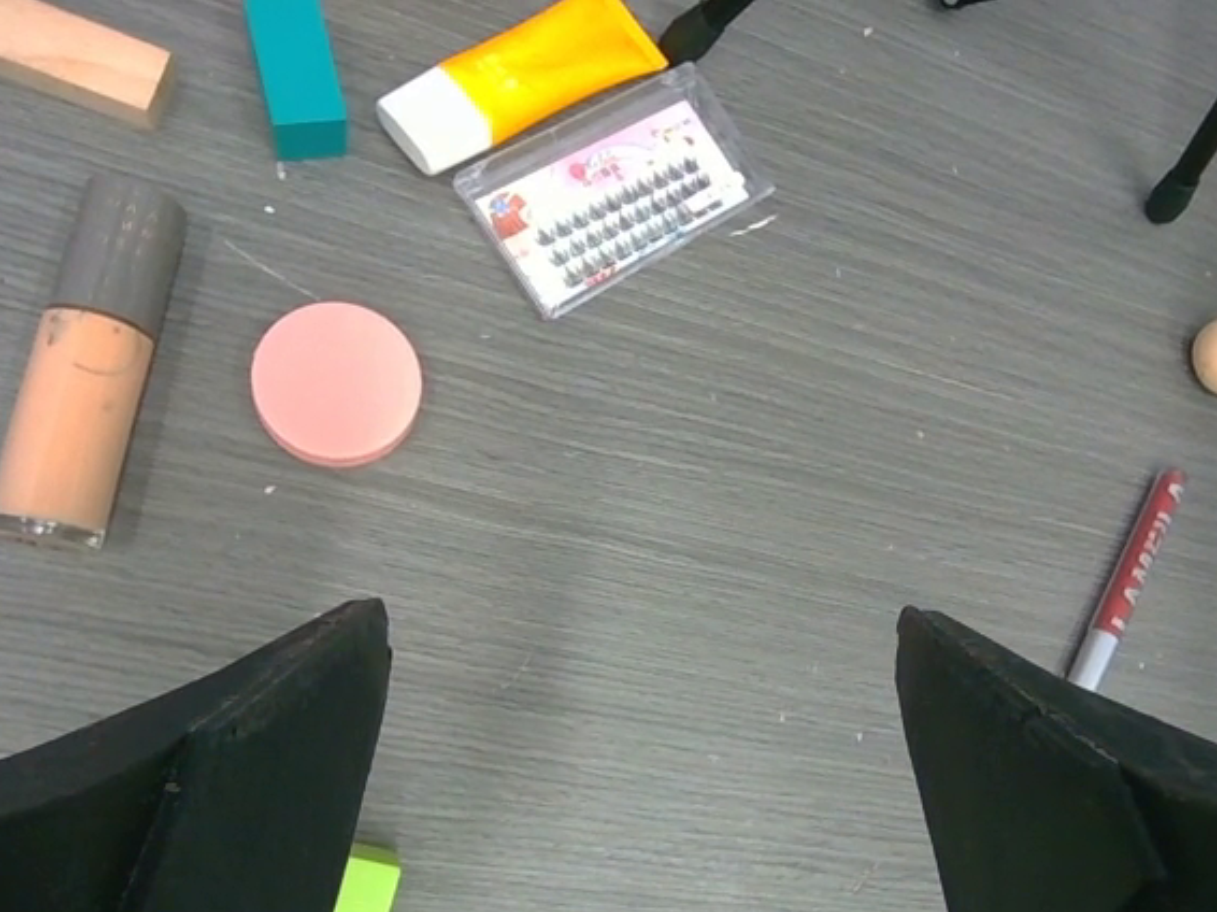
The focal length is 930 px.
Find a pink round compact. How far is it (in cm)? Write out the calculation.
Position in the image: (336, 383)
Edges: (250, 385), (422, 385)
Size in the image = 422 - 250 = 172 px
True size: about 5.5 cm
Distance from the camera = focal length * true size / size in the image = 930 * 5.5 / 172 = 29.7 cm
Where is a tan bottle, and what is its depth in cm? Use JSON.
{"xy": [78, 366], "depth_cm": 27.5}
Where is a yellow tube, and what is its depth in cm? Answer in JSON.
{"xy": [530, 76], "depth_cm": 34.9}
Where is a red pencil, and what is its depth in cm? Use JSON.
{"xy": [1132, 575], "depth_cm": 41.2}
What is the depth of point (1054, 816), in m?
0.092
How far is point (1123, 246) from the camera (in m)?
0.456
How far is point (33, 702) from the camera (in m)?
0.281
